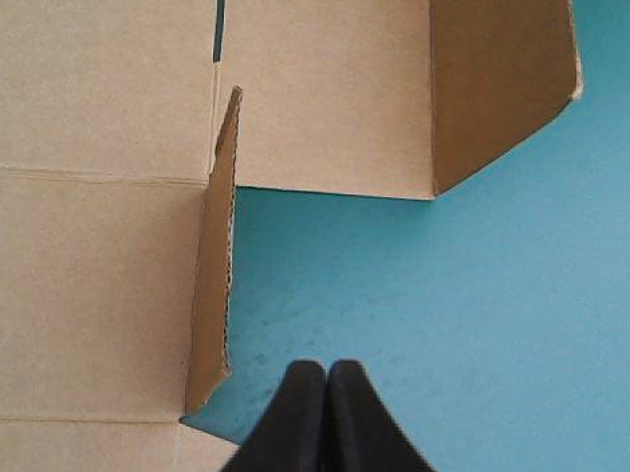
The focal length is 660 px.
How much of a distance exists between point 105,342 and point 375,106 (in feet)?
0.522

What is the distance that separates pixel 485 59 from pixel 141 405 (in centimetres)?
19.3

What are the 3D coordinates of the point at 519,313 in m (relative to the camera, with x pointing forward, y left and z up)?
(0.290, -0.089, -0.034)

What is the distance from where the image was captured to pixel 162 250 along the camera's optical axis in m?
0.277

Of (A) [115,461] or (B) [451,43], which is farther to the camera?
(B) [451,43]

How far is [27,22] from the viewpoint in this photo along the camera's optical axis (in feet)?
0.989

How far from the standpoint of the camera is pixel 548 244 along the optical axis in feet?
0.991

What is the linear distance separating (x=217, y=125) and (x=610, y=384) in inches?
8.07

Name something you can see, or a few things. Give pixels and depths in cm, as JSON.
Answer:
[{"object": "teal-green cover", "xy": [534, 345], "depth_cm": 28.7}]

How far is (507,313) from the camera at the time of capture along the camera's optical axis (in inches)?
11.39

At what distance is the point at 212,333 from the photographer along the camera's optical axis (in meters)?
0.218

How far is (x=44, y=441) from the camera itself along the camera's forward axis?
25.0cm

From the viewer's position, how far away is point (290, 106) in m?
0.305

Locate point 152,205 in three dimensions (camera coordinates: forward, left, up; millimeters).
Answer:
(283, 69, 13)

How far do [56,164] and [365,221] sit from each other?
13.4 cm

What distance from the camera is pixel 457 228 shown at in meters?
0.298

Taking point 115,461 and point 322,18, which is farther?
point 322,18
